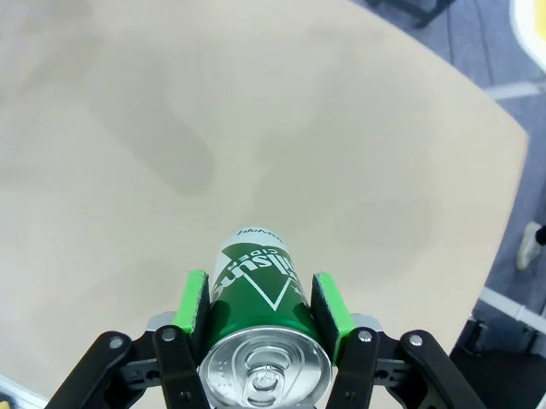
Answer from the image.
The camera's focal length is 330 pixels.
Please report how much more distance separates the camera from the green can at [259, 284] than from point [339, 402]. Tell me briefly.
Estimated 2.3 inches.
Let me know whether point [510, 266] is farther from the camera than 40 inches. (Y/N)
Y
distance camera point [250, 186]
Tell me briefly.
Its depth is about 13.1 inches.
